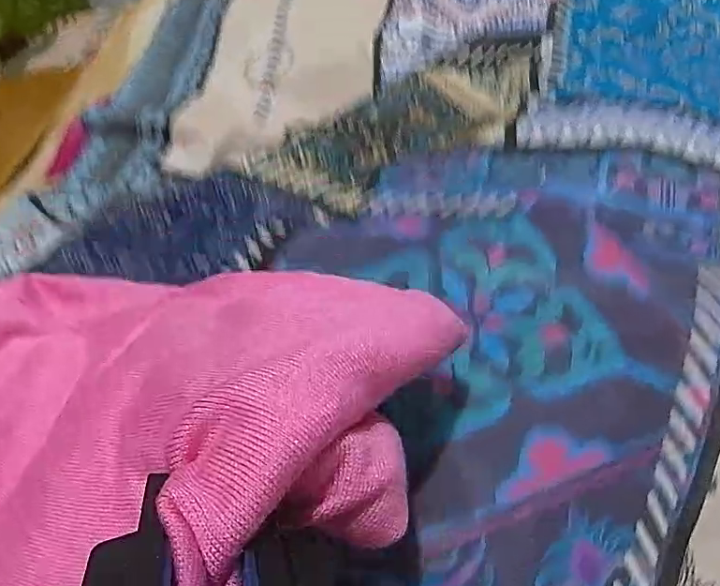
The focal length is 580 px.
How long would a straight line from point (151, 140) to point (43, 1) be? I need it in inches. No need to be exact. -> The Euclidean distance from point (151, 140) to point (43, 1) measures 49in.
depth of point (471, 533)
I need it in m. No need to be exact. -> Point (471, 533) is at a depth of 0.16m.
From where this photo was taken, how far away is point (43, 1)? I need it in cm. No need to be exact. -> In camera coordinates, point (43, 1) has a depth of 126cm.
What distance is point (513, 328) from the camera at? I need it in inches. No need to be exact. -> Along the camera's viewing axis, point (513, 328) is 8in out.
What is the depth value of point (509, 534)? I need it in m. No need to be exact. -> The camera is separated from point (509, 534) by 0.16m.
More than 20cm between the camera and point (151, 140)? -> yes
